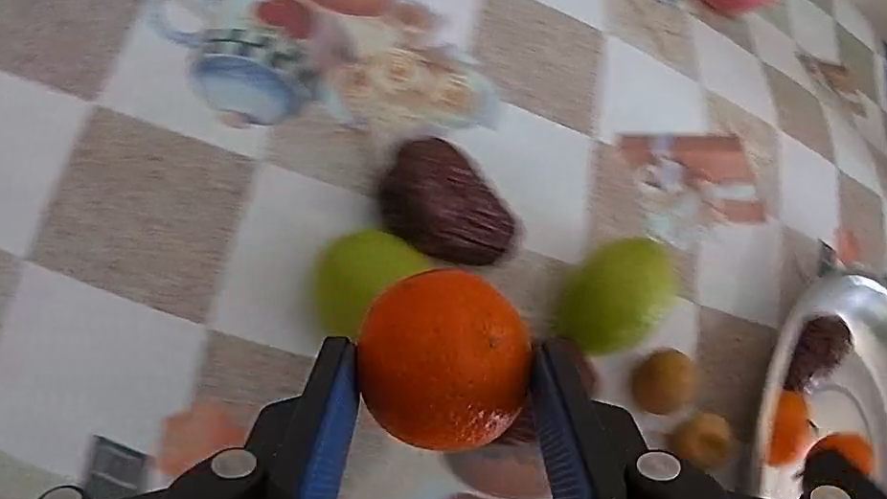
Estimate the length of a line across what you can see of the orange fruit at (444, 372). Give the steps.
True size ≈ 3.8 cm
Edges: (444, 268), (444, 450)
Size in the image = 450 - 268 = 182 px
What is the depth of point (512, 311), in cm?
11.9
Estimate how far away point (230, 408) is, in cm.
16.4
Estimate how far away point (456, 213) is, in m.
0.189
